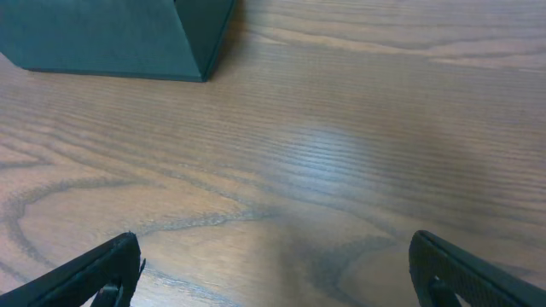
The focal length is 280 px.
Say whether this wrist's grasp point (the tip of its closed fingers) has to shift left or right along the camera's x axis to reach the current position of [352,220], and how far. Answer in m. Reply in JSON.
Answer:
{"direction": "right", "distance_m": 0.056}

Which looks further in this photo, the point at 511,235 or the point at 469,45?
the point at 469,45

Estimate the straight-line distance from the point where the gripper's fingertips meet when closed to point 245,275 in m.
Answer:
0.092

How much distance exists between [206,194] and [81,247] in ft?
0.301

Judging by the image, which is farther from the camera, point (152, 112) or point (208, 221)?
point (152, 112)

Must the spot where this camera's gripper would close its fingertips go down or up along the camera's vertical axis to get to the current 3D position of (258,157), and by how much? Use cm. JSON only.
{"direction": "up", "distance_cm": 3.1}

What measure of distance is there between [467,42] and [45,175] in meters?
0.402

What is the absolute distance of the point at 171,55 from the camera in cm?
24.0

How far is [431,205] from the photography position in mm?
191

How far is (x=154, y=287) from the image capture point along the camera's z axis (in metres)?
0.174

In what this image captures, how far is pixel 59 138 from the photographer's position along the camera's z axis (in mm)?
241

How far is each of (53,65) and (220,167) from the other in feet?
0.689

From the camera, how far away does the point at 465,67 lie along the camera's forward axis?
0.835ft

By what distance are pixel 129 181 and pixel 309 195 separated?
139 millimetres

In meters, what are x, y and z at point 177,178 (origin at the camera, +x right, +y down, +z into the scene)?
(-0.071, 0.020, 0.214)

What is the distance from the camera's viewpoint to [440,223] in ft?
0.605

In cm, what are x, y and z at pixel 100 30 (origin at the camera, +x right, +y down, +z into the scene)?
(-14.0, -10.0, 22.5)

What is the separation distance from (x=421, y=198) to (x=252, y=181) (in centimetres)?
12.2

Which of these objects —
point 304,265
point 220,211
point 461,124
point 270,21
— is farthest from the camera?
point 270,21

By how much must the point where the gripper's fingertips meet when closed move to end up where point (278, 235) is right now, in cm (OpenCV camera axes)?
(0.6, 2.1, 9.2)

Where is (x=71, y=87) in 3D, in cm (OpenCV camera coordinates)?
(-19.8, -6.5, 27.3)

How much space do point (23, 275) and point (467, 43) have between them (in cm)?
41.5

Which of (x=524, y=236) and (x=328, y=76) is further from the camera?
(x=328, y=76)

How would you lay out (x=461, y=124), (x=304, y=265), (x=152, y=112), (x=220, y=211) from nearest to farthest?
(x=304, y=265), (x=220, y=211), (x=461, y=124), (x=152, y=112)

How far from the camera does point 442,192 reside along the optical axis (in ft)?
0.640

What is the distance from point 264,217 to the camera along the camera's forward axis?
7.63 inches

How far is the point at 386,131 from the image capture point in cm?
22.4
